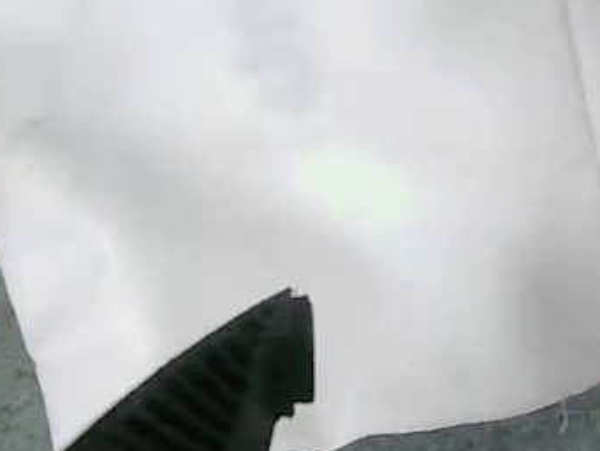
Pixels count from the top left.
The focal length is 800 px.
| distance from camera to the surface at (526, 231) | 17 cm |
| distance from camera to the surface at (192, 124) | 19 cm |
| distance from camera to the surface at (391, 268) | 18 cm |
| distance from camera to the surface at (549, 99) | 17 cm |
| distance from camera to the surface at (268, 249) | 19 cm |
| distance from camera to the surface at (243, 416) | 11 cm |
